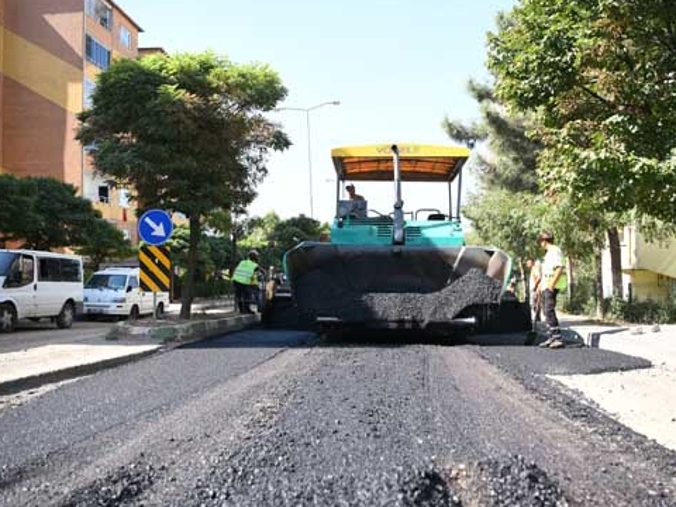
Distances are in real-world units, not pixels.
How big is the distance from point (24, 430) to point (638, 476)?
13.1 ft

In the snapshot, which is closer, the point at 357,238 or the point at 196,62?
the point at 357,238

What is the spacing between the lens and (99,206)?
4408 cm

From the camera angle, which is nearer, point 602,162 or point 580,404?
point 580,404

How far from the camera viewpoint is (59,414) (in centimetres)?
580

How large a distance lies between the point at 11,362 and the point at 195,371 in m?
2.79

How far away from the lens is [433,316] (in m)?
10.2

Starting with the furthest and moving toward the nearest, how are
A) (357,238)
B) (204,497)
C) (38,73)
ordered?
(38,73) > (357,238) > (204,497)

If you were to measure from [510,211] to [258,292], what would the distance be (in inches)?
310

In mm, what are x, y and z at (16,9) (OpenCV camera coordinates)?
(-17228, -13101, 40887)

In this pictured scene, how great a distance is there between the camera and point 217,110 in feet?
48.2

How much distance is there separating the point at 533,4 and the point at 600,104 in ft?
6.52

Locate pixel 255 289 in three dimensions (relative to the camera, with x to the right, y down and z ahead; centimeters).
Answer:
(-203, 89, 1858)

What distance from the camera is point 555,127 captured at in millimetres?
12263

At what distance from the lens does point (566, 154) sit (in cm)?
1121

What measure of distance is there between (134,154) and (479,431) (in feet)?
36.2

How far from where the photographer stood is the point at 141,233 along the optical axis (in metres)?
13.1

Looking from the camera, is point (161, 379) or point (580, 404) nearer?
point (580, 404)

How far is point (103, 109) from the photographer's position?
48.5 feet

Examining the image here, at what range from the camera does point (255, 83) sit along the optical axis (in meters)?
14.9

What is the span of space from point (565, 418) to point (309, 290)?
5744 mm

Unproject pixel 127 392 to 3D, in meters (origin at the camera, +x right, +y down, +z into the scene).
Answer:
(-1.88, 1.24, 6.77)

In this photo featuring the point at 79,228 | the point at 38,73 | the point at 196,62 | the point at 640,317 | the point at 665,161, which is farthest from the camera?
the point at 38,73
